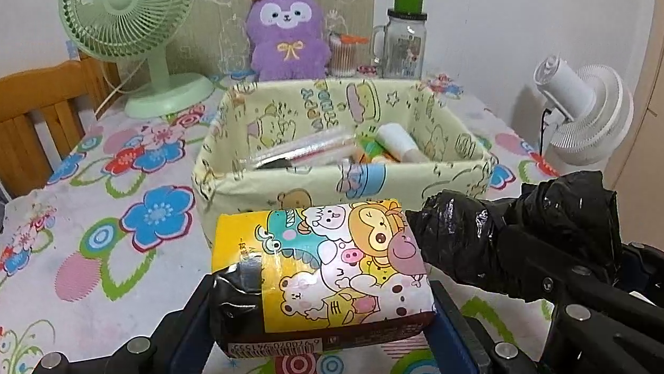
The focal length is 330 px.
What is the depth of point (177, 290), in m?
0.234
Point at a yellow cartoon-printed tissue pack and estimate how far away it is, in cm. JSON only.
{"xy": [324, 278], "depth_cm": 10.4}
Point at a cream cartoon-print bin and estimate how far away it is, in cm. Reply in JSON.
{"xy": [256, 115], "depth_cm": 31.1}
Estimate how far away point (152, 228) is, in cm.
28.6
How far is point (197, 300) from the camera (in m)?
0.095
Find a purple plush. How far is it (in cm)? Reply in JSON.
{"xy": [286, 22], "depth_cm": 50.4}
